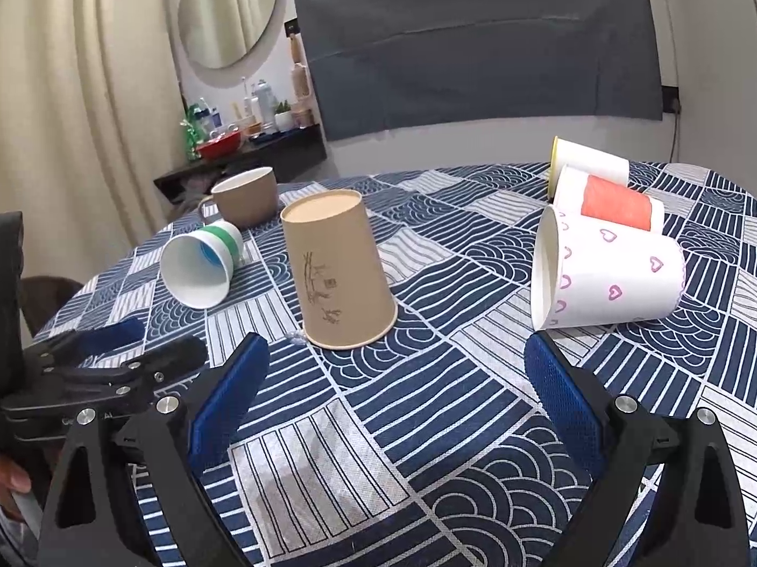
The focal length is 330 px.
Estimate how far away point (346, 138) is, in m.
1.109
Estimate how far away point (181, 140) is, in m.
1.166
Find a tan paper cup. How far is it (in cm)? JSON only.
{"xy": [340, 283], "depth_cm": 19.1}
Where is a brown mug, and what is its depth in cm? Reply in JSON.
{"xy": [245, 198], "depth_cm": 42.3}
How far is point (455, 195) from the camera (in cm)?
42.0
